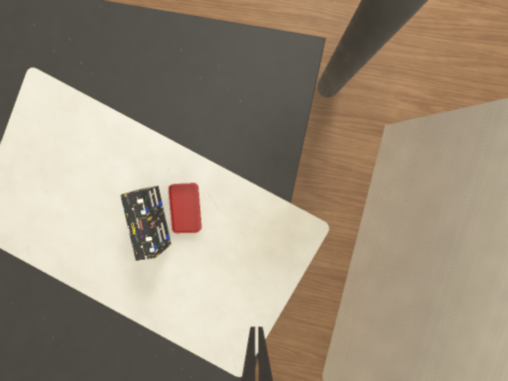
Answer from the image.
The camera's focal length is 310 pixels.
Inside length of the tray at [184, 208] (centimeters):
7
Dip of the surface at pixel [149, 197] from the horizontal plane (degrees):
90
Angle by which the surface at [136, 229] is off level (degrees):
0
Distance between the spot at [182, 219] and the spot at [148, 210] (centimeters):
6
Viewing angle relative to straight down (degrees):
10
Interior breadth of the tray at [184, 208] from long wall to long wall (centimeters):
4
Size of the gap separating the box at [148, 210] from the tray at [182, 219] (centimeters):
1
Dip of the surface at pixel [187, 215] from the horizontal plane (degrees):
0
